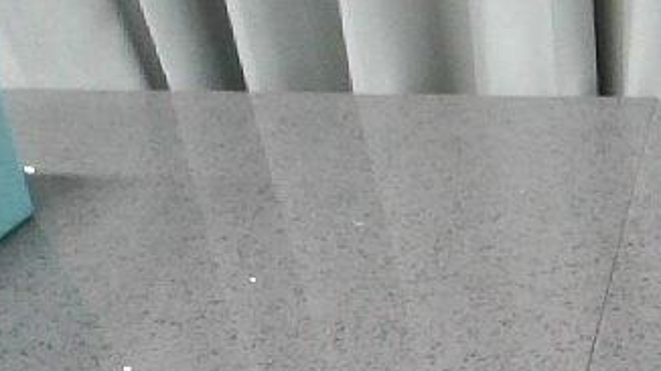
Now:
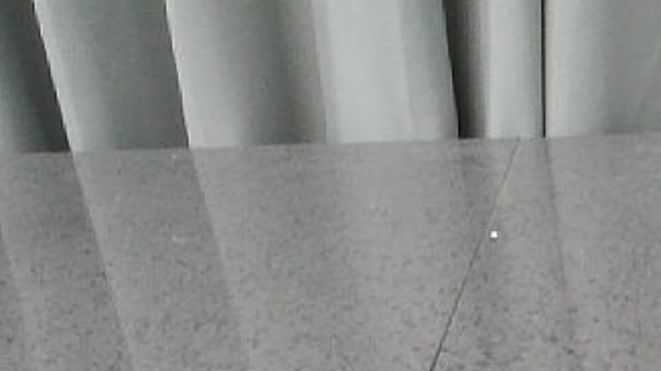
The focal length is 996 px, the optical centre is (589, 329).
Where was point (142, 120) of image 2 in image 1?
[311, 63]
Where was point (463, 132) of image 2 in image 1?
[602, 88]
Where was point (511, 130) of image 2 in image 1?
[649, 89]
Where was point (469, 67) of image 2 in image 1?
[612, 26]
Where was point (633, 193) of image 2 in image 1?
out of view
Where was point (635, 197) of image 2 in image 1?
out of view
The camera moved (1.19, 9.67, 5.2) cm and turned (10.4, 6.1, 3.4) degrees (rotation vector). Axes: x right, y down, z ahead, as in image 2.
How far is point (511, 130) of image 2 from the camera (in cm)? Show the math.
In image 1: (649, 89)
Lens distortion: small
Without the rotation = (649, 89) rotated by (-10.4, -6.1, -3.4) degrees = (534, 274)
Parallax in y = 274 - 130 = 144 px
Pixels from centre = 274 - 329 = -55 px
Depth = (focal length * move down - pixels from centre * move ahead) / parallax = (996 * 9.67 - (-55) * 5.2) / 144 = (9631.32 - (-286)) / 144 = 9917.32 / 144 = 68.9 cm
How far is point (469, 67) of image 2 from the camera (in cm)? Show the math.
In image 1: (612, 26)
Lens distortion: small
Without the rotation = (612, 26) rotated by (-10.4, -6.1, -3.4) degrees = (494, 217)
Parallax in y = 217 - 67 = 150 px
Pixels from centre = 217 - 329 = -112 px
Depth = (focal length * move down - pixels from centre * move ahead) / parallax = (996 * 9.67 - (-112) * 5.2) / 150 = (9631.32 - (-582.4)) / 150 = 10213.72 / 150 = 68.1 cm
